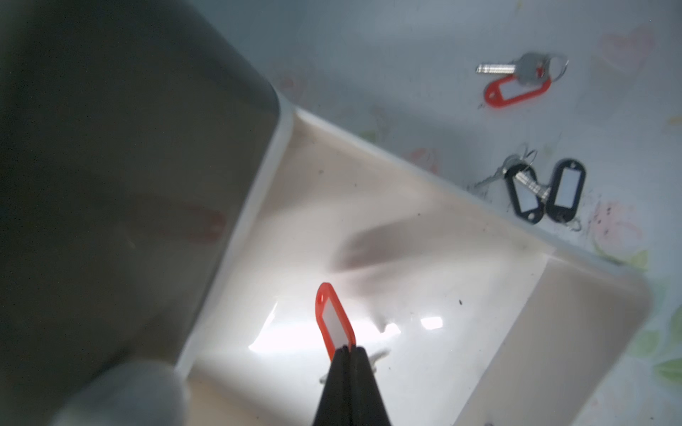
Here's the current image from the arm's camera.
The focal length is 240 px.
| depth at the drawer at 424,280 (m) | 0.150 |
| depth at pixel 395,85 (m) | 0.215 |
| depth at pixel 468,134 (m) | 0.207 |
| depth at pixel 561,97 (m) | 0.193 |
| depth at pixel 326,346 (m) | 0.148 |
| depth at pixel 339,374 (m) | 0.078 |
